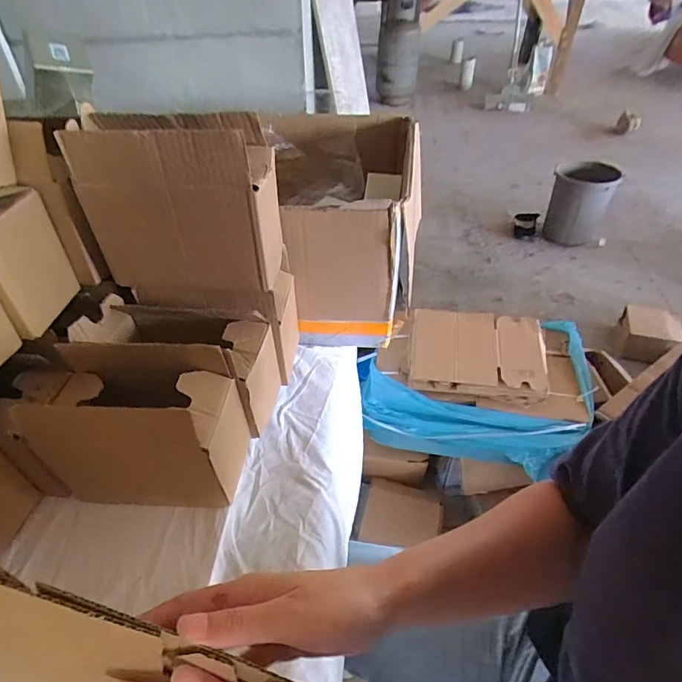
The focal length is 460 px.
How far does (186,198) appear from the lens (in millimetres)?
438

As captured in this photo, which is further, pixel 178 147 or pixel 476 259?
pixel 476 259

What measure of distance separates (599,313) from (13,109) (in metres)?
1.867

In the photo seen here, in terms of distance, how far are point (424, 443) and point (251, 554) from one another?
60.7 cm

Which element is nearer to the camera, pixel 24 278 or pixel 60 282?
pixel 24 278

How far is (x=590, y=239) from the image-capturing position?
227.7 cm

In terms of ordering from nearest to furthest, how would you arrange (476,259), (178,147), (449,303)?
(178,147) < (449,303) < (476,259)

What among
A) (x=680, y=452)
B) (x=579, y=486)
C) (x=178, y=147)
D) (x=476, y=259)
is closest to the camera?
(x=680, y=452)

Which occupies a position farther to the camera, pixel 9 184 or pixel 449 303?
pixel 449 303

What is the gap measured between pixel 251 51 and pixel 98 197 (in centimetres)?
68.6

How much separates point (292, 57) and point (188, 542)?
91.5 centimetres

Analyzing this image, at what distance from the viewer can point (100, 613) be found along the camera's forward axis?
0.699 feet

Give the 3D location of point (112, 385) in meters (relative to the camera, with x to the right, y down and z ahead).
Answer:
(-0.244, 0.049, 0.470)

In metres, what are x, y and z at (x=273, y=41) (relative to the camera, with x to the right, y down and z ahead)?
(-0.134, -0.559, 0.943)

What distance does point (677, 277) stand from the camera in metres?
2.009

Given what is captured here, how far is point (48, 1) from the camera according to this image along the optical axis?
990 millimetres

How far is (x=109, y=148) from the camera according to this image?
0.407 m

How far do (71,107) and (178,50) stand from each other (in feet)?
1.108

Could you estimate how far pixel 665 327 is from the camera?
1.607 m

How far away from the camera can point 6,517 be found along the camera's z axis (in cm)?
41.6

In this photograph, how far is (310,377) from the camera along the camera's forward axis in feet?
2.131

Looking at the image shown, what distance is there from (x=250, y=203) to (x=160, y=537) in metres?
0.354

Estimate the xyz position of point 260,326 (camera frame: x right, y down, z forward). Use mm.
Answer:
(-95, -13, 528)
